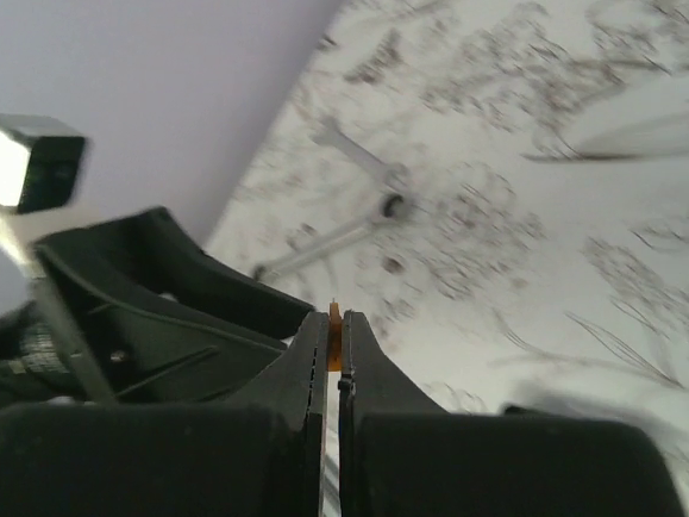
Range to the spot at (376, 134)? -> Approximately 21.8 inches.
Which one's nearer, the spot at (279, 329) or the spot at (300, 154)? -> The spot at (279, 329).
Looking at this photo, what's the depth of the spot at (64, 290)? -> Approximately 7.9 inches.
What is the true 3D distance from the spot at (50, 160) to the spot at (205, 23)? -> Approximately 18.4 inches.
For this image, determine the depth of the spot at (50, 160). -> Approximately 9.0 inches.
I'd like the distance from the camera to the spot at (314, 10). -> Approximately 27.3 inches.
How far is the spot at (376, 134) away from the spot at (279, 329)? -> Approximately 14.0 inches.
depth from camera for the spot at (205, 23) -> Approximately 24.2 inches.
